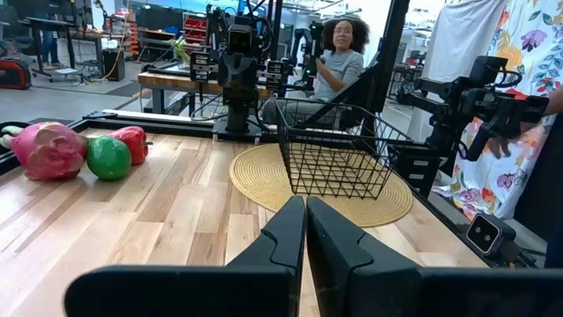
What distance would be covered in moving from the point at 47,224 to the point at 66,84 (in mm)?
5468

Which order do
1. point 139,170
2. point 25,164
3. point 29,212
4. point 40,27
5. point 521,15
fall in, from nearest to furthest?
point 29,212
point 25,164
point 139,170
point 521,15
point 40,27

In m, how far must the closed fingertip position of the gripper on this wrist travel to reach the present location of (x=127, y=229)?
0.343

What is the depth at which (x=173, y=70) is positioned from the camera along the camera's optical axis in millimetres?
1883

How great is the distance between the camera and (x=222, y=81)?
0.674m

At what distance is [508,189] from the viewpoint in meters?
2.044

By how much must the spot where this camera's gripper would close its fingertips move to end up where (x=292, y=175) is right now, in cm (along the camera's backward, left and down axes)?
(-47.6, -0.9, 1.1)

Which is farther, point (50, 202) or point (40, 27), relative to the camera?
point (40, 27)

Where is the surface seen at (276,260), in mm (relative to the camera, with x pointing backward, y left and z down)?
(-60, 1, 21)

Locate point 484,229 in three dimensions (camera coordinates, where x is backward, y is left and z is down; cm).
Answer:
(-40.7, -29.0, 9.9)

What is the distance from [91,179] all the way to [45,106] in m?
3.957

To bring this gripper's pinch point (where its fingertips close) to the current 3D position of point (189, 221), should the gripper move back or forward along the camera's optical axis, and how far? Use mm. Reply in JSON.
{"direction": "forward", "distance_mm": 293}

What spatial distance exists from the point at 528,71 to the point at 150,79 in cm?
254.9

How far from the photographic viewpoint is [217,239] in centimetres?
37.4

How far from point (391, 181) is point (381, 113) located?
0.738ft

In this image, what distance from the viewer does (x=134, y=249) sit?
33.7cm

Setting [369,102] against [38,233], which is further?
[369,102]

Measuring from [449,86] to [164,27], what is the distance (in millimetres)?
5092

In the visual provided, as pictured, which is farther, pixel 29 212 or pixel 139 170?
pixel 139 170

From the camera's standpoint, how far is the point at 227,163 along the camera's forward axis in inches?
23.76

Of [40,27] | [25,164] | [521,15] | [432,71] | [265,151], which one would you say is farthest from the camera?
[40,27]

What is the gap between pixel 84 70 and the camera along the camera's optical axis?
4.869 metres

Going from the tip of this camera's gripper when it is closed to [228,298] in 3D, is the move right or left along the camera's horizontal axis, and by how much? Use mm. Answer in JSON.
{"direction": "left", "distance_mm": 17}

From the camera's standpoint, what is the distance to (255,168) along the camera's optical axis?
593mm

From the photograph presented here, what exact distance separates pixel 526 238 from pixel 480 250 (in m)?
2.081

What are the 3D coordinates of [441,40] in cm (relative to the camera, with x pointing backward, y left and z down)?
(-285.9, -160.0, -121.3)

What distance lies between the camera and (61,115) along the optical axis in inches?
125.64
